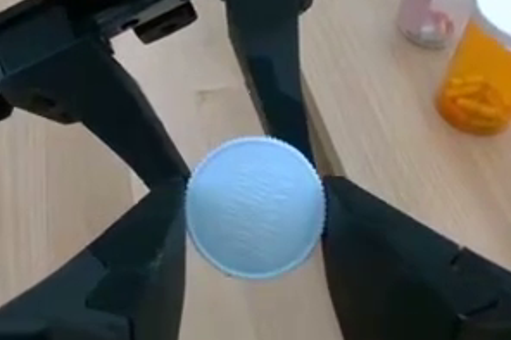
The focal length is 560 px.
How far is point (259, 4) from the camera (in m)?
0.15
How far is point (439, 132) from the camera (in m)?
0.28
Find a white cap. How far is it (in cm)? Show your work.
Pixel: (252, 188)
Edge pixels: (254, 137), (254, 278)
Size in pixels = 278 - 137 = 141 px
Physical size ≈ 2.6 cm
Depth = focal length · physical size / size in pixels = 560 · 2.6 / 141 = 10.3 cm
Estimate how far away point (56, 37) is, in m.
0.15
